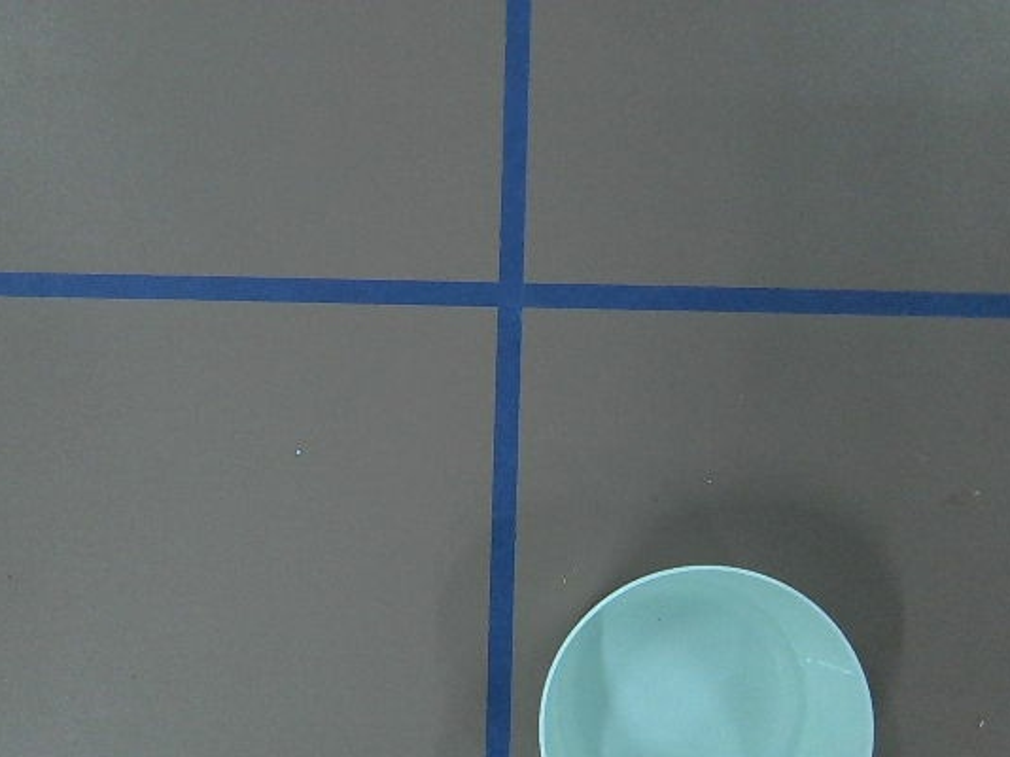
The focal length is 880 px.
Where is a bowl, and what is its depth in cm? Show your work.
Pixel: (708, 714)
Opposite edges: (539, 730), (872, 730)
Size in pixels = 872 - 539 = 333 px
Real size ≈ 12.3 cm
Depth = focal length · real size / size in pixels = 880 · 12.3 / 333 = 32.5 cm
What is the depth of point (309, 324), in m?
0.358
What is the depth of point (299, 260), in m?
0.358
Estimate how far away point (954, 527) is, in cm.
35.3
